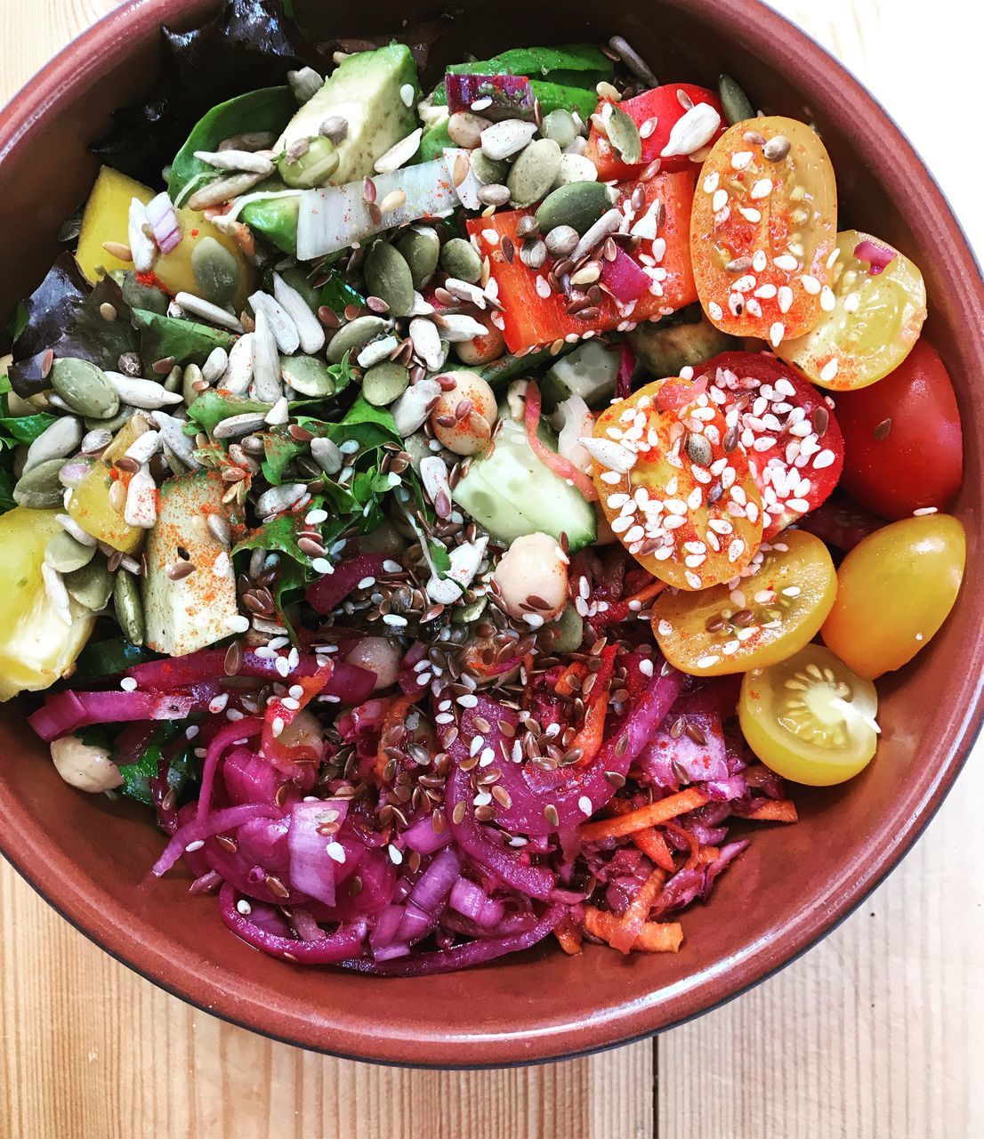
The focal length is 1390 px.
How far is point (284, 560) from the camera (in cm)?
21.6
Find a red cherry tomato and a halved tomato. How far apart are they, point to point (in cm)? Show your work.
Red cherry tomato: pixel (779, 432), depth: about 21.6 cm
Halved tomato: pixel (765, 230), depth: about 20.8 cm
Offset in the image plane: about 3.0 cm
Depth offset = 21.6 - 20.8 = 0.8 cm
Total distance = sqrt(offset in the image plane^2 + depth offset^2) = sqrt(3.0^2 + 0.8^2) = 3.1 cm
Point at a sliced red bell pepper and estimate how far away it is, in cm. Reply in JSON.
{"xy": [550, 308], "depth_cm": 21.4}
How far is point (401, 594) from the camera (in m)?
0.219
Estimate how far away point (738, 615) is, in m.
0.218
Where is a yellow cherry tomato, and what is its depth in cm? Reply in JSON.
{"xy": [677, 483], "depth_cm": 21.5}
